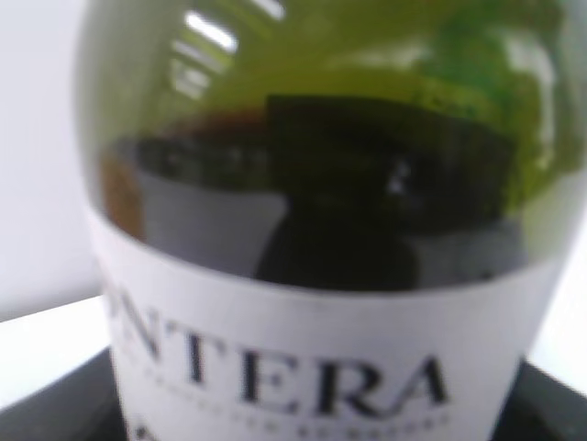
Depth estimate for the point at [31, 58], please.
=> 8.3 inches
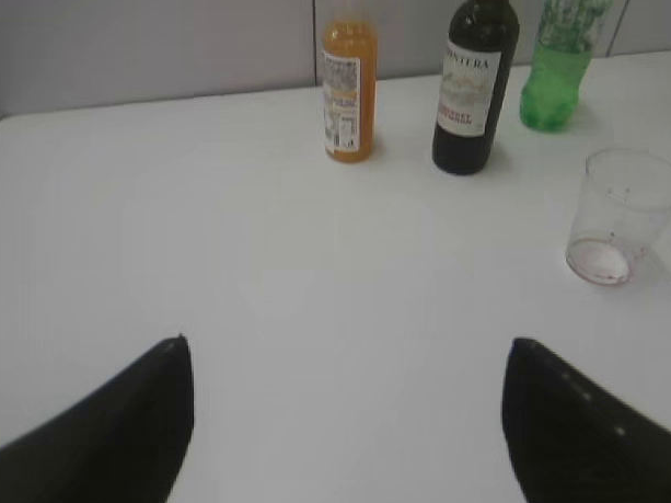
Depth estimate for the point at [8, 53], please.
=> 22.3 inches
